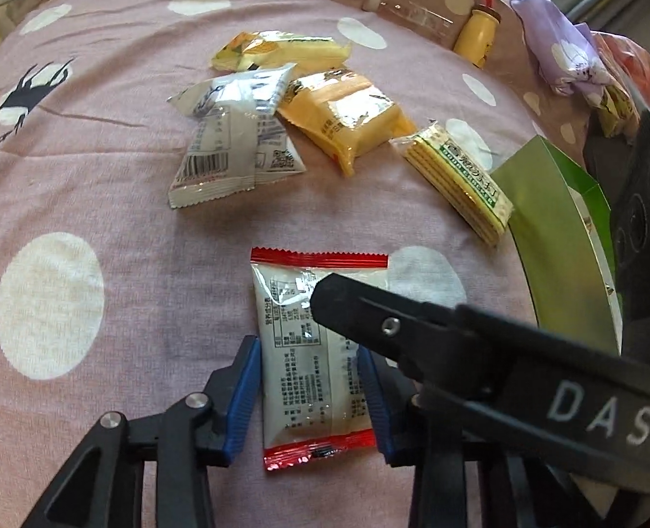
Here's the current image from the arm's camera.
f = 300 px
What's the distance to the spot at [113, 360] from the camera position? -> 9.8cm.
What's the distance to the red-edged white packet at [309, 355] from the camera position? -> 12.1cm.
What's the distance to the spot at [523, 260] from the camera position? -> 22.4cm.
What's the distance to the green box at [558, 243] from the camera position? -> 18.8cm.
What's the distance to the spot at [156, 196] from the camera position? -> 13.3cm.
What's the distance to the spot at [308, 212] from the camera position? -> 16.2cm.
